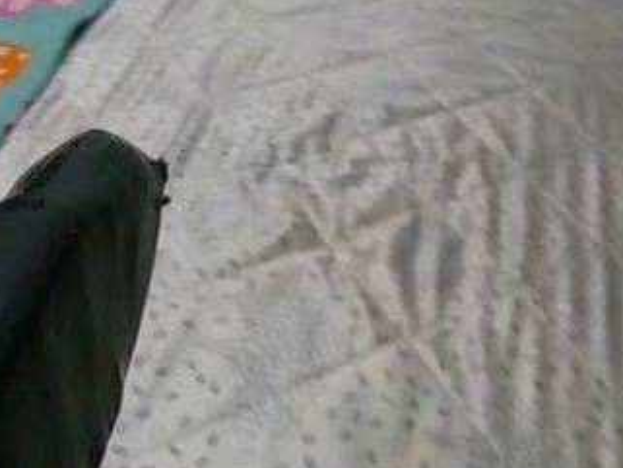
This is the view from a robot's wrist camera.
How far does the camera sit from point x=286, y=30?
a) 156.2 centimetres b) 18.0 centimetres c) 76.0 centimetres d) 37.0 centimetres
c) 76.0 centimetres
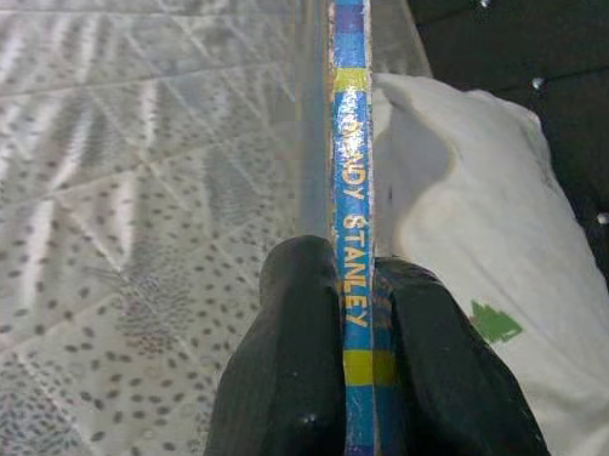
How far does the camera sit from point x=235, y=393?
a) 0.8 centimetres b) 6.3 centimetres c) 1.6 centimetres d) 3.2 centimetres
b) 6.3 centimetres
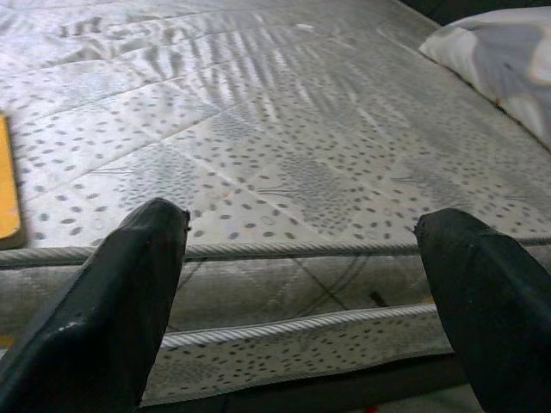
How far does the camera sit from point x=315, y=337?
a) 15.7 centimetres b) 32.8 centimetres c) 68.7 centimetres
b) 32.8 centimetres
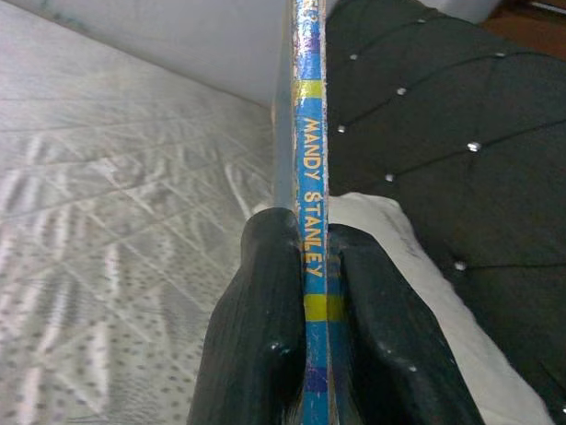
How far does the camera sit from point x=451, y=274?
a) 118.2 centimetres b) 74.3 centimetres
b) 74.3 centimetres
